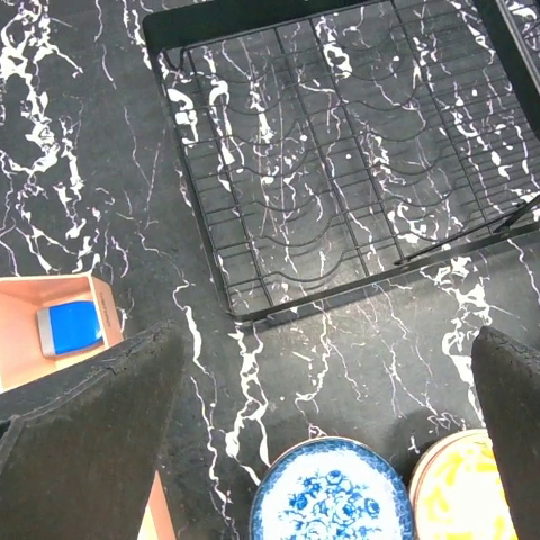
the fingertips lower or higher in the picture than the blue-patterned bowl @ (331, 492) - Higher.
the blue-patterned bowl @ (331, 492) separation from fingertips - 29 cm.
